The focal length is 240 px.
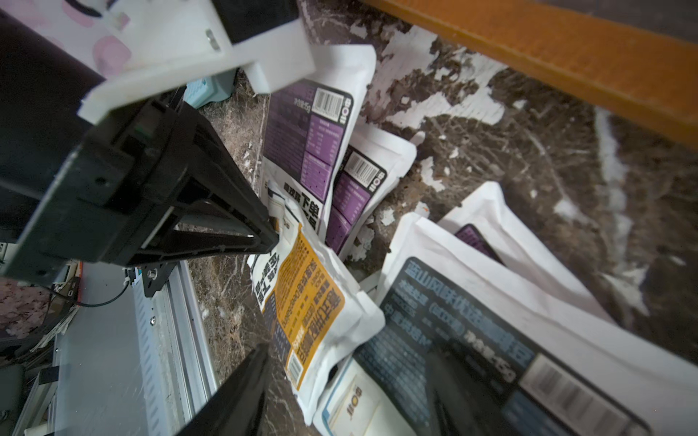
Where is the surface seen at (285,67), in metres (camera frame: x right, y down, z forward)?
(-0.025, -0.058, 0.101)

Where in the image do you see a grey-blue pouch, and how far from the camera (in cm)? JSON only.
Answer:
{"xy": [452, 332], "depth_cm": 9.2}

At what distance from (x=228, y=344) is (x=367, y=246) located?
15.4 cm

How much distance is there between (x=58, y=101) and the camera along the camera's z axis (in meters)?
0.08

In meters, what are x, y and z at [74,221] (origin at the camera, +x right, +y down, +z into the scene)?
(-0.100, 0.001, 0.090)

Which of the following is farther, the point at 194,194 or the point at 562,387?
the point at 194,194

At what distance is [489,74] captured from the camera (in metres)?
0.12

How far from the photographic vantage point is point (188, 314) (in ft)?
0.83

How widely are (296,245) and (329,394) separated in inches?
2.78

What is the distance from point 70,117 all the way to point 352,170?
11.2 cm

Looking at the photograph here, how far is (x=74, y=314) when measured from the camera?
0.50 meters

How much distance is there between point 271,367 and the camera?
0.17 m

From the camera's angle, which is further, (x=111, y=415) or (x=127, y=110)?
(x=111, y=415)

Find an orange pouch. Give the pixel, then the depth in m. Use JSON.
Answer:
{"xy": [305, 298], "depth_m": 0.123}

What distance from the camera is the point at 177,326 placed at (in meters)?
0.26

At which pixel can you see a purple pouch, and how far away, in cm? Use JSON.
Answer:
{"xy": [301, 143], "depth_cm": 14.1}

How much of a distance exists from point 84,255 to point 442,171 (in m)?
0.16

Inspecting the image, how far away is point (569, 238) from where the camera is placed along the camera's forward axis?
96 mm

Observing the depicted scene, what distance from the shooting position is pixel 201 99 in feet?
0.96

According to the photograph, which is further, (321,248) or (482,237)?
(321,248)
